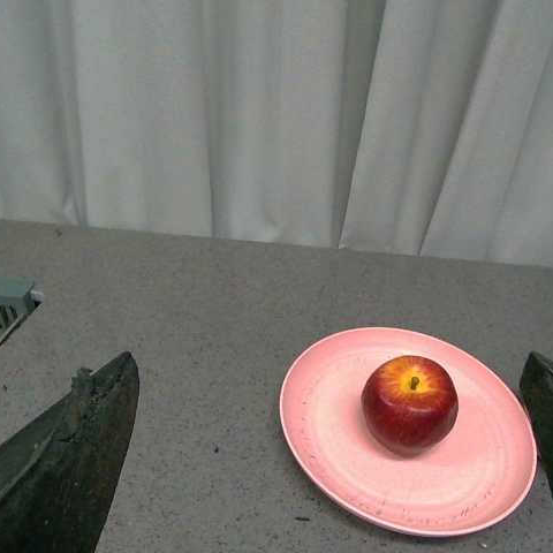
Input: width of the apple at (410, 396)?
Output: That'd be about 8.1 cm.
